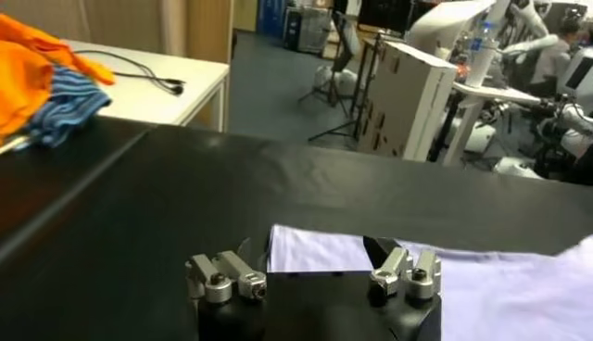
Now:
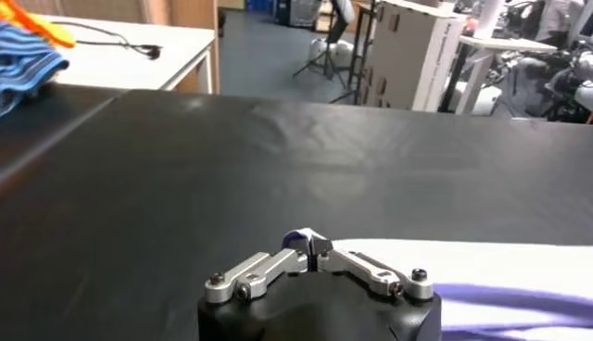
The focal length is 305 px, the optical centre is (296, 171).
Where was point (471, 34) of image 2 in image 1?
[463, 81]
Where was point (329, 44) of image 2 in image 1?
[334, 73]
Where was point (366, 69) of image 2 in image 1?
[368, 101]
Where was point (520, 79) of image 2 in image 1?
[514, 118]
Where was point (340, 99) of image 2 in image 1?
[342, 128]
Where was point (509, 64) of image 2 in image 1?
[501, 107]
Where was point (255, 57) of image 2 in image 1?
[262, 80]
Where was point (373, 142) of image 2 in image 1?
[361, 187]
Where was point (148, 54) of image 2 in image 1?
[173, 89]
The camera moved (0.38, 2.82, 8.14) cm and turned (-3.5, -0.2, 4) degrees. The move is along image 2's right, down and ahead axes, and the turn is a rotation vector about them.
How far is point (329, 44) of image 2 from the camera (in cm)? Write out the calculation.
Same point in image 1: (334, 73)
Lens distortion: small
Without the rotation = (334, 73) rotated by (3.5, 0.2, -4) degrees = (328, 49)
Parallax in y = 49 - 44 = 5 px, too small to triangulate
Depth ≈ 344.4 cm
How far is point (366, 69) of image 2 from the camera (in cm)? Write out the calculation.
Same point in image 1: (368, 101)
Lens distortion: small
Without the rotation = (368, 101) rotated by (3.5, 0.2, -4) degrees = (365, 76)
Parallax in y = 76 - 69 = 7 px, too small to triangulate
Depth ≈ 185.1 cm
